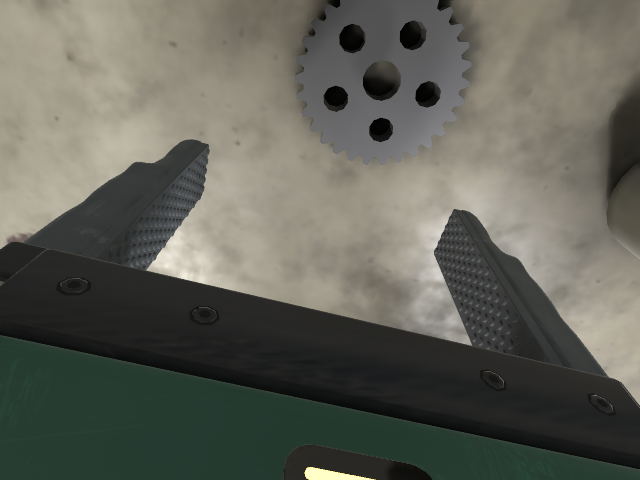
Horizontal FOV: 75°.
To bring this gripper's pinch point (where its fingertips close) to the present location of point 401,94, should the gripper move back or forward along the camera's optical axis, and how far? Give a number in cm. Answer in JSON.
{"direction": "forward", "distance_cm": 5.8}

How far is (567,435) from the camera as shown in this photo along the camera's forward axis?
0.066 meters

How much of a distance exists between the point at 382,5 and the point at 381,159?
0.276ft

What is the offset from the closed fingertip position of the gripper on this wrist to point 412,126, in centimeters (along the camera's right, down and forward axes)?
(5.2, -5.1, 6.7)

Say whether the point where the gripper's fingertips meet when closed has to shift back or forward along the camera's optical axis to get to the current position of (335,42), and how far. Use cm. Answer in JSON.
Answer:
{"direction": "forward", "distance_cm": 4.7}

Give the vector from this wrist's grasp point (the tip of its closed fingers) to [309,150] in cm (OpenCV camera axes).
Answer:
(-1.0, -4.2, 9.3)

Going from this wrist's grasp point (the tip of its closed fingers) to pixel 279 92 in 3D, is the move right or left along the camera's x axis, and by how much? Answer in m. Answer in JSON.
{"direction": "left", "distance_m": 0.029}

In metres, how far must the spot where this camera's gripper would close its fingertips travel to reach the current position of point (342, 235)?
0.123

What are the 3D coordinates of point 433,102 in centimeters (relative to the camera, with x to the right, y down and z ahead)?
(6.8, -8.2, 25.0)

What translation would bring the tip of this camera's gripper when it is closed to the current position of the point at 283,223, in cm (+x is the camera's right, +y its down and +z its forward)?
(-3.0, 0.5, 11.9)

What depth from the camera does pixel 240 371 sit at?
60mm

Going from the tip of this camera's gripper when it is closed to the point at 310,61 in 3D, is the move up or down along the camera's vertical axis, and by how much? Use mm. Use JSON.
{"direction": "up", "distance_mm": 84}

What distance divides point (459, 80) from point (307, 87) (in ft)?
0.284

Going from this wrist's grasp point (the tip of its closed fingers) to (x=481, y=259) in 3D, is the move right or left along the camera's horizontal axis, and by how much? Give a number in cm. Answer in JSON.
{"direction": "right", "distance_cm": 5.4}

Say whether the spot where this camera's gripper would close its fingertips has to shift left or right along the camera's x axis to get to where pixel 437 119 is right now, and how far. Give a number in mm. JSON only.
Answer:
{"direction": "right", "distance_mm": 66}

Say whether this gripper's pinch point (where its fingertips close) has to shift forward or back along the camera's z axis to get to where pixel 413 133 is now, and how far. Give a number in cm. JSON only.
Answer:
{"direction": "forward", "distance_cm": 6.9}

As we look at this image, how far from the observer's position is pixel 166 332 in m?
0.063

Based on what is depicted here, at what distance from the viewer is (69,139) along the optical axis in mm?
280

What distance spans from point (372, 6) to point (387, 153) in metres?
0.081

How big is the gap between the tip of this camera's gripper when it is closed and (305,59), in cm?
10.0
